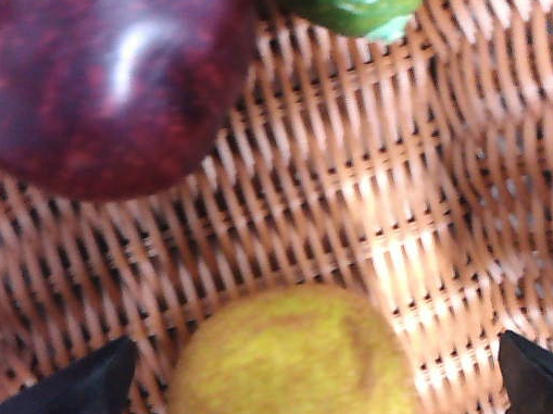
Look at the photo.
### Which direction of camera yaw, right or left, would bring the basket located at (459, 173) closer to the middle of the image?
Right

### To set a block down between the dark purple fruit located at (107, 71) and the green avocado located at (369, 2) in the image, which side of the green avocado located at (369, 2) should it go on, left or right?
Left

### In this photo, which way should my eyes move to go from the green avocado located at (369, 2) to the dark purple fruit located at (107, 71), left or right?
Left

